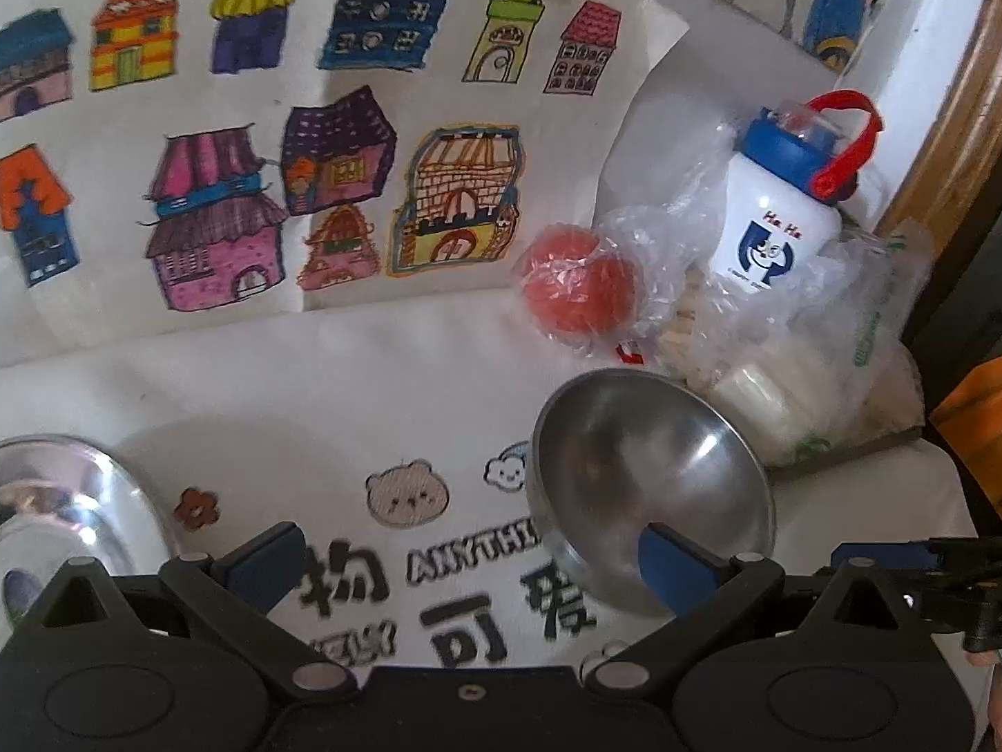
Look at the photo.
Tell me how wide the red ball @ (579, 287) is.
Just about 0.067 m.
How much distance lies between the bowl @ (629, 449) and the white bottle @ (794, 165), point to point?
Roughly 0.234 m.
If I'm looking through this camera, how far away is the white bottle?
Looks like 0.271 m.
